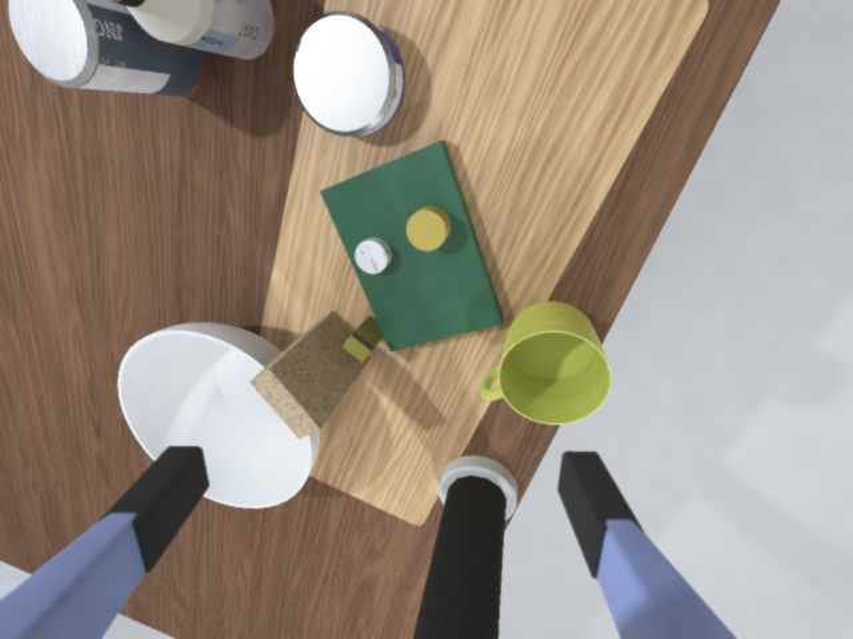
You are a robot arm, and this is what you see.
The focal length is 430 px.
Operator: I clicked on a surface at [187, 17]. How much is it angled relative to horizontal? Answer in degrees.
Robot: Roughly 57 degrees.
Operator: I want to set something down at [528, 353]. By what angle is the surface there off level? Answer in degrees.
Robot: Roughly 0 degrees.
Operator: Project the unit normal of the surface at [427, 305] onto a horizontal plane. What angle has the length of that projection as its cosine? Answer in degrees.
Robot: Roughly 90 degrees.
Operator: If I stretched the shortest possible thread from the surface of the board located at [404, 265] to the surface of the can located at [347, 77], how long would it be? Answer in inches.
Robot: Roughly 1 inch.
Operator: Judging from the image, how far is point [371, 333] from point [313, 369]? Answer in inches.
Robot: Roughly 3 inches.
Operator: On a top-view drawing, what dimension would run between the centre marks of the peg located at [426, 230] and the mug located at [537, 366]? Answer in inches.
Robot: Roughly 6 inches.
